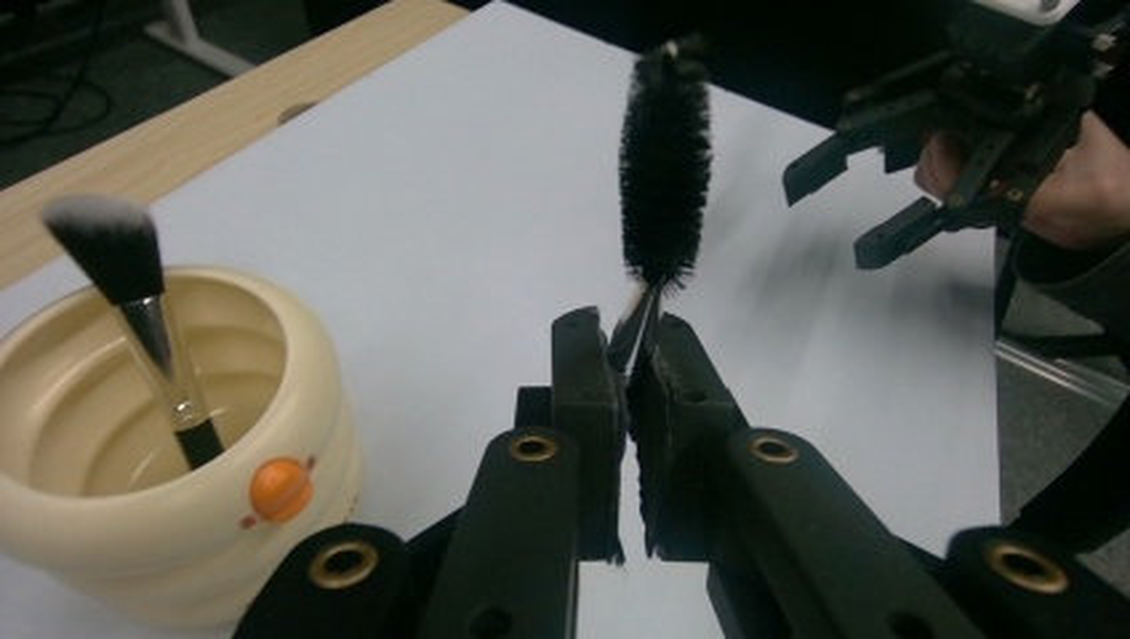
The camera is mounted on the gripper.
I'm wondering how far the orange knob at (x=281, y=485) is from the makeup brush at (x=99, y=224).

approximately 9.5 cm

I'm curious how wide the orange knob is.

approximately 1.7 cm

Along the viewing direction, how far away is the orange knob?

approximately 16.5 cm

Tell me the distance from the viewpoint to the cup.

approximately 15.2 cm

